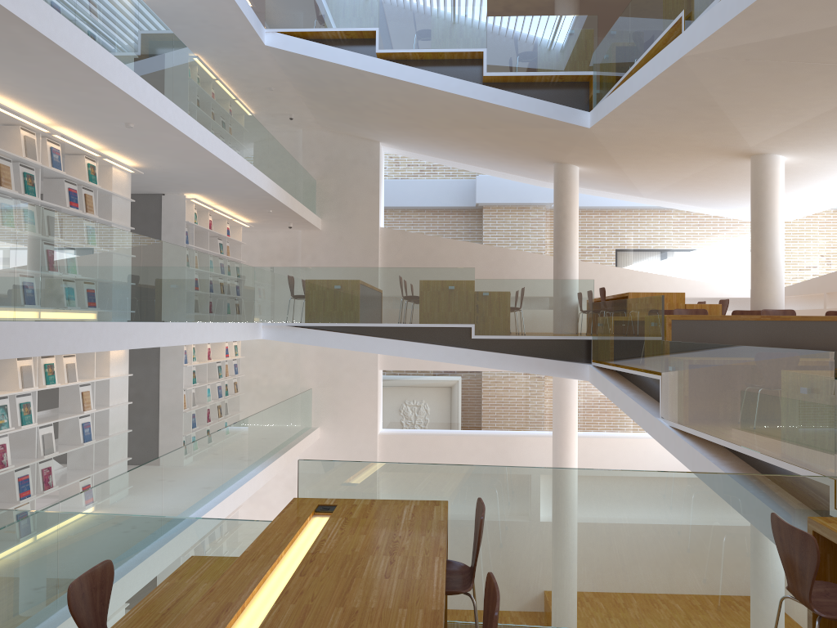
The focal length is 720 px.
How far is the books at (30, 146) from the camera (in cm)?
656.6
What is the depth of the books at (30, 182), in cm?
655.5
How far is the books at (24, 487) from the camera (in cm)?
651.1
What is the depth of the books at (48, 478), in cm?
687.8
